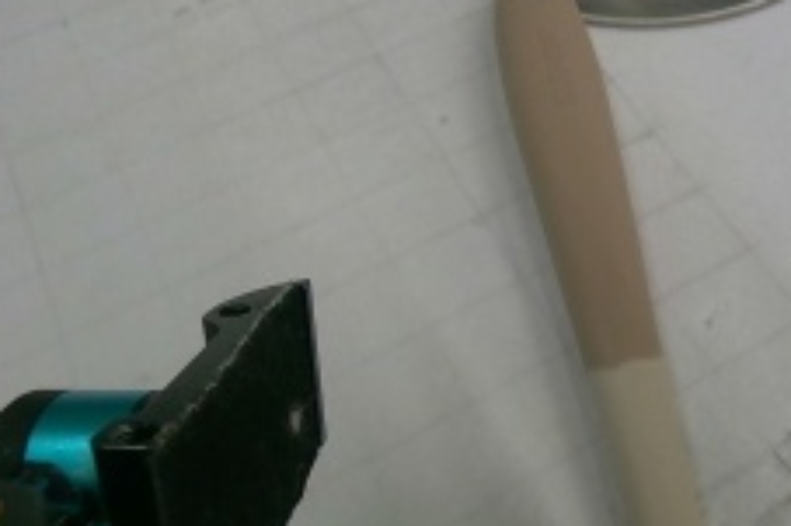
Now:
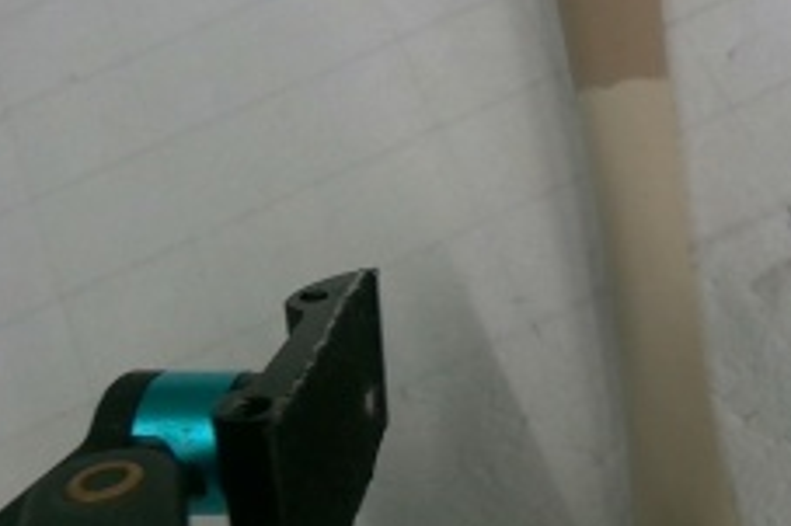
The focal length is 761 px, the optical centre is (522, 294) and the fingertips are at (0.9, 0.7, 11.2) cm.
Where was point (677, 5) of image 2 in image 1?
[660, 285]
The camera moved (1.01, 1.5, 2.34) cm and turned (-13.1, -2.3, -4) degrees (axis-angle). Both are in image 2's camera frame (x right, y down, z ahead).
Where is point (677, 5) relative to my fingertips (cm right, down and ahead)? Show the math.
Same point in image 1: (660, 285)
Lens distortion: small
With the camera's turn undone = (660, 285) rotated by (13.1, 2.3, 4) degrees = (703, 118)
Disparity in y = 118 - 5 = 113 px
Pixels from centre = 118 - 294 = -176 px
Depth = (focal length * move down - pixels from centre * move ahead) / disparity = (761 * 1.5 - (-176) * 2.34) / 113 = (1141.5 - (-411.84)) / 113 = 1553.34 / 113 = 13.7 cm
Right of the camera = (x - centre x) * depth / focal length = (677 - 522) * 13.7 / 761 = 2.8 cm
Down from the camera = (y - centre y) * depth / focal length = (5 - 294) * 13.7 / 761 = -5.2 cm
From the fingertips = (right, down, depth) - fingertips = (2.8, -5.2, 13.7) - (0.9, 0.7, 11.2) = (1.9, -5.9, 2.5) cm
Is that point where the fingertips would close? no
